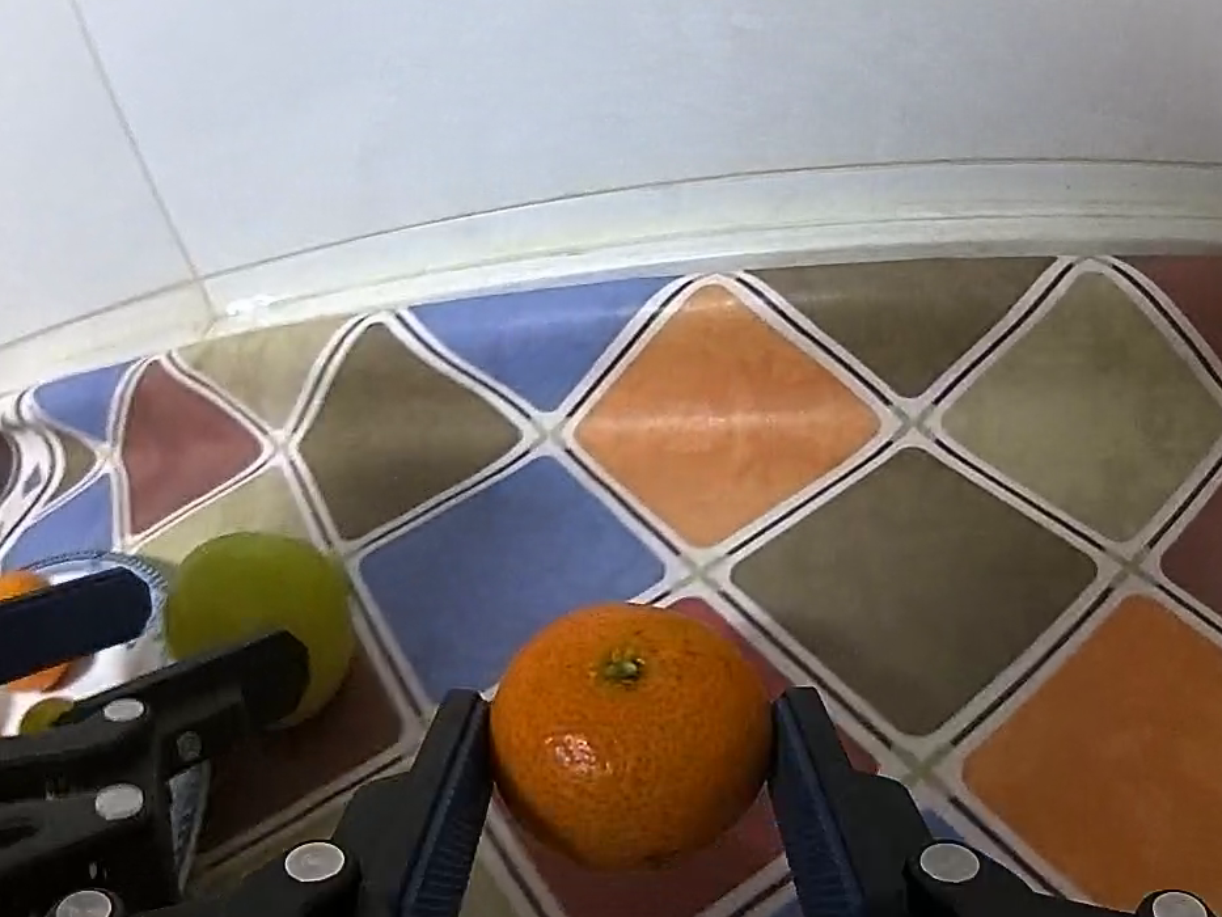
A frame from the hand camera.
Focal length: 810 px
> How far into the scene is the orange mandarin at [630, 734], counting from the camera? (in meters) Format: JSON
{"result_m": 0.101}
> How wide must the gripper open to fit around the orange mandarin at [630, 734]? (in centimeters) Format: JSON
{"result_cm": 3.9}
